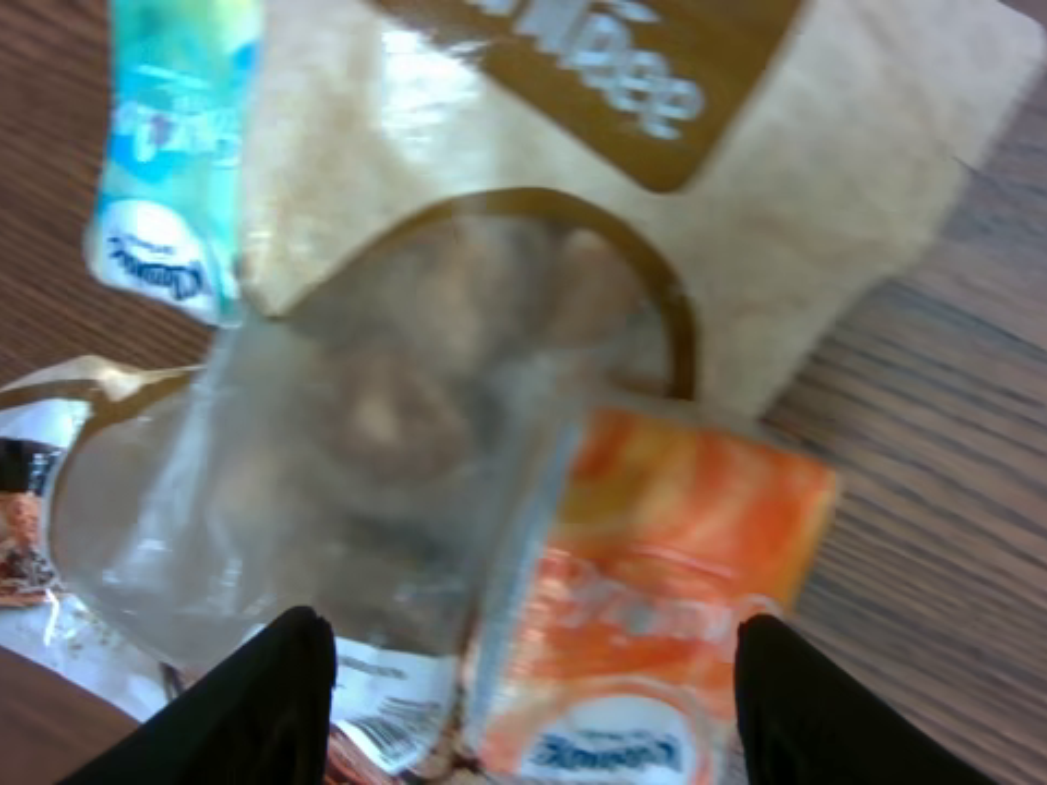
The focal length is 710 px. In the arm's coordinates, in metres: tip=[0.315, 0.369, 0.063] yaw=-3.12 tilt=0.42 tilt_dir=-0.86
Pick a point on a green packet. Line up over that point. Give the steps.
Green packet: at (186, 42)
Where the gripper would land: (600, 566)
Offset right in the picture ≈ -0.093 m
Offset up in the picture ≈ 0.102 m
Picture right, in the arm's axes = (cos(yaw), sin(yaw)) = (cos(-3.12), sin(-3.12)) = (-1.000, -0.022)
Picture up, in the arm's axes = (-sin(yaw), cos(yaw)) = (0.022, -1.000)
Move = offset right · picture right + offset up · picture up = -0.093 · (-1.000, -0.022) + 0.102 · (0.022, -1.000) = (0.095, -0.100) m
Target = tip + move = (0.315, 0.369) + (0.095, -0.100) = (0.410, 0.269) m
Length of the move = √(0.095² + (-0.100)²) = 0.138 m
Lined up before the move (within 0.02 m)? 0.138 ≥ 0.02, so no
